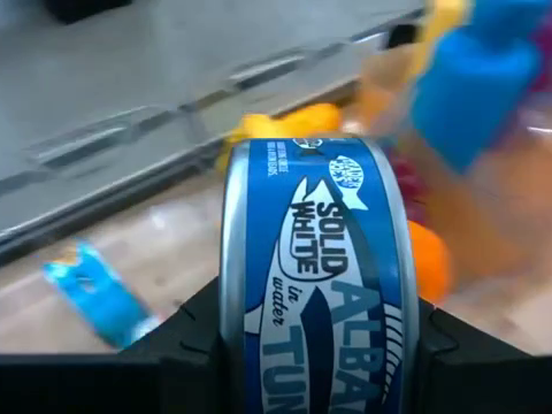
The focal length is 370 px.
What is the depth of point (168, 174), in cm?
37.9
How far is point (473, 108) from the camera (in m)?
0.278
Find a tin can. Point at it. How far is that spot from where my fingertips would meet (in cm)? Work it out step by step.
Where the fingertips would meet: pixel (297, 275), depth ~ 11.0 cm
Tin can: pixel (320, 299), depth ~ 6.3 cm
Forward = object depth - fingertip depth = 6.3 - 11.0 = -4.7 cm
Right of the fingertips ~ 0.0 cm
Down from the fingertips ~ -0.4 cm
Distance = sqrt(forward**2 + right**2 + down**2) = sqrt((-4.7)**2 + 0.0**2 + (-0.4)**2) = 4.7 cm
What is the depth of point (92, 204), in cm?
35.8
